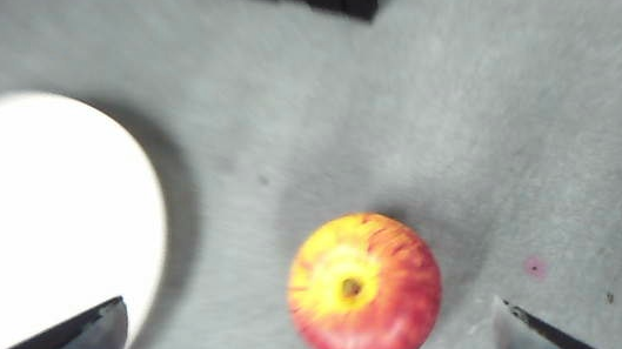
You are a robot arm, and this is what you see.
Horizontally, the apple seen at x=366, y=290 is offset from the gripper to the right.
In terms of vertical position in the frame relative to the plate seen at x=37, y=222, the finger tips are further down.
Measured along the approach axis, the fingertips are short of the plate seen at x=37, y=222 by 7.8 inches.
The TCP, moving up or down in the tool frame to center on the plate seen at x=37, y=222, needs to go 2.3 inches down.
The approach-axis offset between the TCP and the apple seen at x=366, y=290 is 3.5 inches.
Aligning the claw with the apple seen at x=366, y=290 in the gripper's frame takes 0.8 inches to the right and 1.8 inches down.
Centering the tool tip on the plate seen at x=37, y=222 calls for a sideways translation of 7.1 inches to the left.
